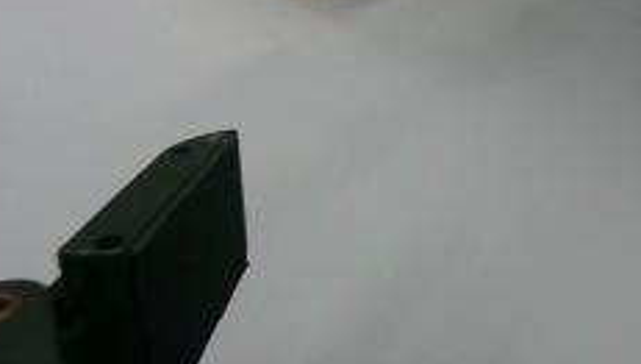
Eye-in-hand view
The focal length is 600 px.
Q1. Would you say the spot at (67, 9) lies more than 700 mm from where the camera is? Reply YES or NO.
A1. NO

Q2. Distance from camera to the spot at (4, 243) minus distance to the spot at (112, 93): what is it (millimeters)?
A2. approximately -55 mm

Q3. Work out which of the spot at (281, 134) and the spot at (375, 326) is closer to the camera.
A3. the spot at (375, 326)

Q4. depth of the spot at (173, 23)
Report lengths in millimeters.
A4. approximately 336 mm

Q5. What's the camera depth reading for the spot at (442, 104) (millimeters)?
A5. approximately 286 mm

